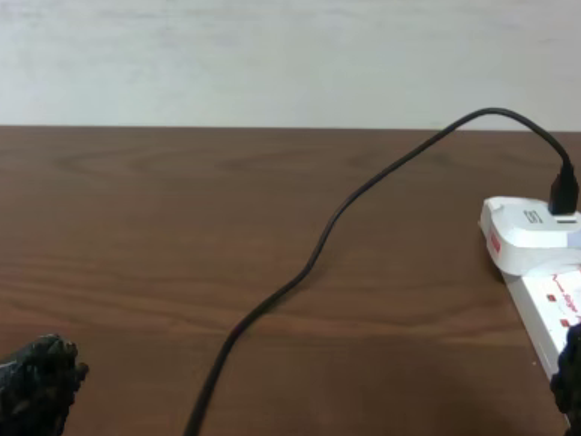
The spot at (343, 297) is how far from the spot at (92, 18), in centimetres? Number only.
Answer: 45.8
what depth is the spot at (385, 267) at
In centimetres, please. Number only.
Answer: 38.6
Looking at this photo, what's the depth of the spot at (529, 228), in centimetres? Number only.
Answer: 32.0
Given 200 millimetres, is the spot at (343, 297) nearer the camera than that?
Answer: No
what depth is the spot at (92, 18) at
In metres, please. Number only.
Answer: 0.576
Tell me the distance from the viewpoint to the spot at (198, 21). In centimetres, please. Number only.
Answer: 56.6
